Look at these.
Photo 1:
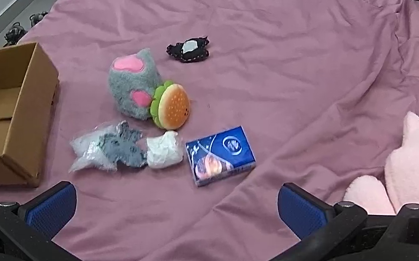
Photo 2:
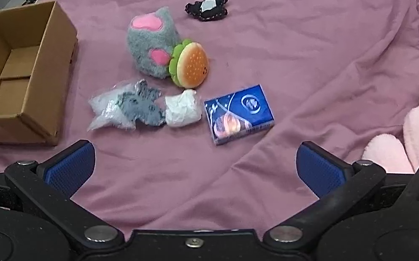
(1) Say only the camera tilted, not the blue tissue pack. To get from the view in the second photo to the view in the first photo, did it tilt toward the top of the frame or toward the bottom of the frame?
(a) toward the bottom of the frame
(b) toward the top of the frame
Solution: (b)
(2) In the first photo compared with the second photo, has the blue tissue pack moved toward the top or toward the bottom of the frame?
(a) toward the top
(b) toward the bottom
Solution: (b)
